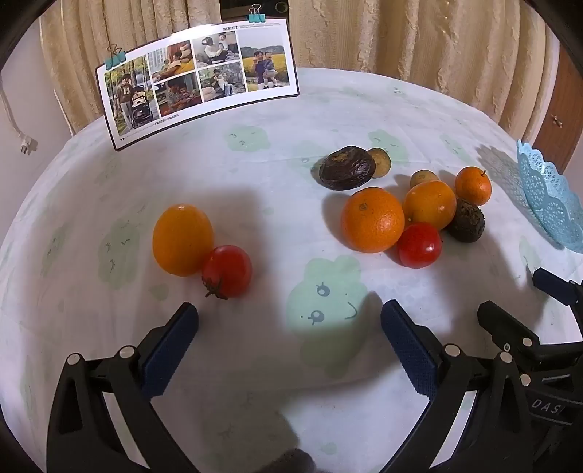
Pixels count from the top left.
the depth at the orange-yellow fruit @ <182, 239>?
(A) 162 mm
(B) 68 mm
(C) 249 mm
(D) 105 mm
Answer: D
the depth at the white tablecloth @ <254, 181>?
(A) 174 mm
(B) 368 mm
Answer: A
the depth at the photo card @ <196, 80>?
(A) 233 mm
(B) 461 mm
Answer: A
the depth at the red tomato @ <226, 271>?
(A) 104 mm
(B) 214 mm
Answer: A
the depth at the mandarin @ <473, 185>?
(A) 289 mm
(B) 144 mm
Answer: B
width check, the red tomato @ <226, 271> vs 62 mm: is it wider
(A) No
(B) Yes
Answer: A
